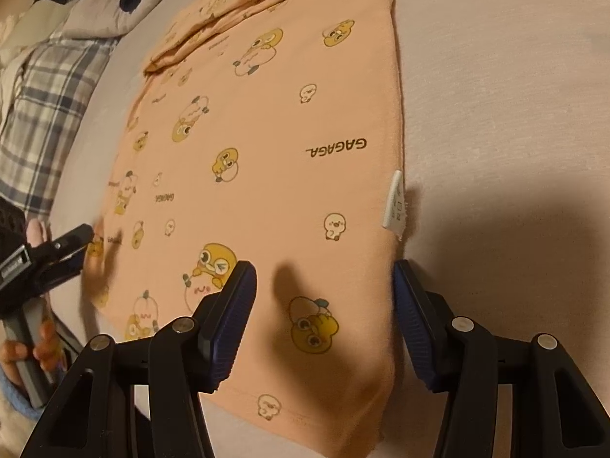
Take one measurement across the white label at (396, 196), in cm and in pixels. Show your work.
Physical size ≈ 2.4 cm
Endpoints: (393, 232), (399, 169)
Apparent size = √((399 − 393)² + (232 − 169)²) = 63 px
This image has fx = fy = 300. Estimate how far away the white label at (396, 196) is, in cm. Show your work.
Depth = focal length × physical size ÷ apparent size = 300 × 2.4 ÷ 63 = 11.4 cm
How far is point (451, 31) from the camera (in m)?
0.134
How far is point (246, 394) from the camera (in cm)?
12.2
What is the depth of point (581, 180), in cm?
8.4
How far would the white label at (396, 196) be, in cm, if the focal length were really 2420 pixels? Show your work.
Depth = focal length × physical size ÷ apparent size = 2420 × 2.4 ÷ 63 = 92.2 cm
